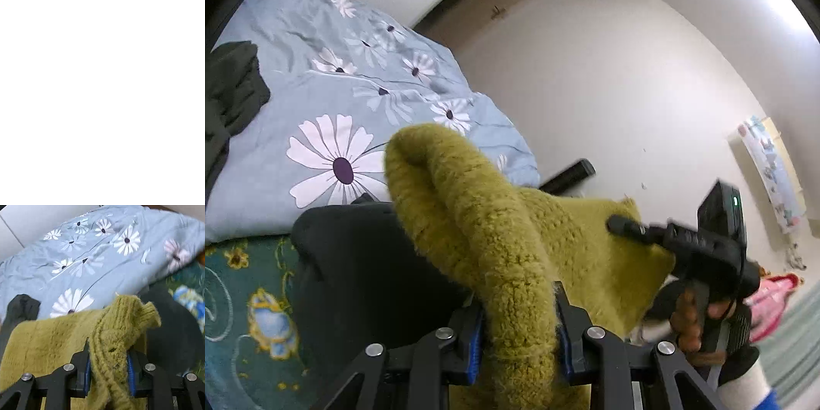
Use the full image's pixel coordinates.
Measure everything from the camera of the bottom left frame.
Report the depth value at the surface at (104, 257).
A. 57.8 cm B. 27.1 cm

A

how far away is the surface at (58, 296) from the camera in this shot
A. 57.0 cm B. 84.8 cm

A

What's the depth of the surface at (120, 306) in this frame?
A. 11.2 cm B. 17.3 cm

A

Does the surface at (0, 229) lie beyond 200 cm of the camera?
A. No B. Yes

A

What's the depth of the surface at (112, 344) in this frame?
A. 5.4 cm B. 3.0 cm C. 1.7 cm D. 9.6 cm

D

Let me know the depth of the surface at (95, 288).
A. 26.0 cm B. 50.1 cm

B

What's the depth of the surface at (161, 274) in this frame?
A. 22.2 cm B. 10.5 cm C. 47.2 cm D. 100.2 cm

C

